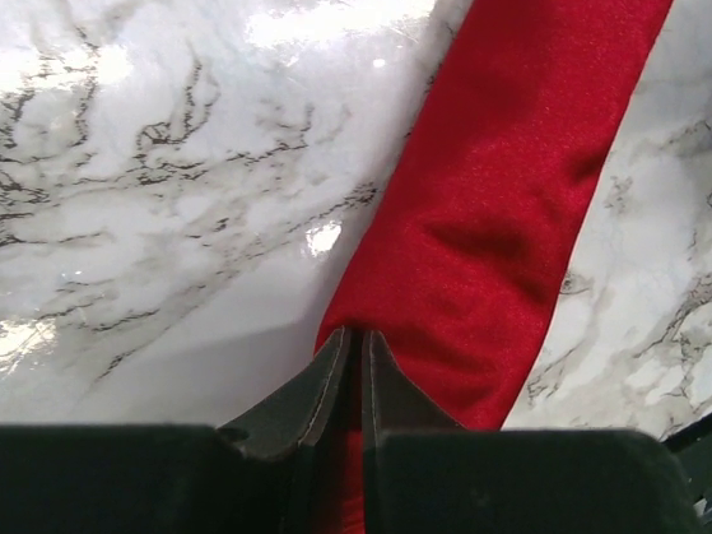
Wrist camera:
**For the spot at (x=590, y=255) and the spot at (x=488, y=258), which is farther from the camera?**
the spot at (x=590, y=255)

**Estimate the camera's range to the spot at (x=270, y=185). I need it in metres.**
0.149 m

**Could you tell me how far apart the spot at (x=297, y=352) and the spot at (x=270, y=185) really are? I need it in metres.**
0.055 m

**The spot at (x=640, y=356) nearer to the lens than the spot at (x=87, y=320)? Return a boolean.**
false

